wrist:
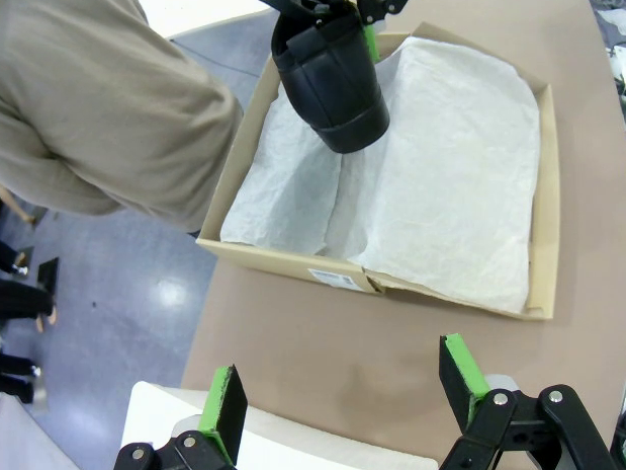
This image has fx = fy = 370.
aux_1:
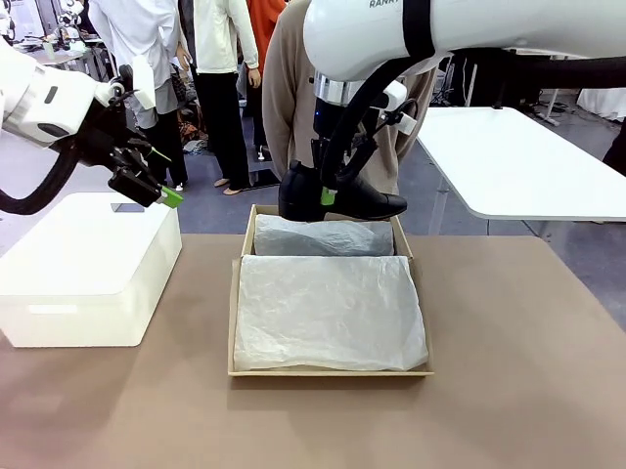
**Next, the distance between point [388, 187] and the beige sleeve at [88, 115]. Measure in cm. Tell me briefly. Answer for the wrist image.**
About 47.8 cm.

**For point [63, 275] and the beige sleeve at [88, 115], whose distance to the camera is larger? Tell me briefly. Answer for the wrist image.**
point [63, 275]

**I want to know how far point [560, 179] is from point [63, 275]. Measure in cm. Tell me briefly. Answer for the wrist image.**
283.9 cm or so.

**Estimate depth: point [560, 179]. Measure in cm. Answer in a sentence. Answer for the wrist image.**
It's about 41.7 cm away.

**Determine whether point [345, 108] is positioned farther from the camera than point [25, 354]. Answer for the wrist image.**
nope

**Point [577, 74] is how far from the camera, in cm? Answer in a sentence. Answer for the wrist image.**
I'd estimate 44.9 cm.

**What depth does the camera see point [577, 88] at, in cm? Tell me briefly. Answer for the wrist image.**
Looks like 44.3 cm.

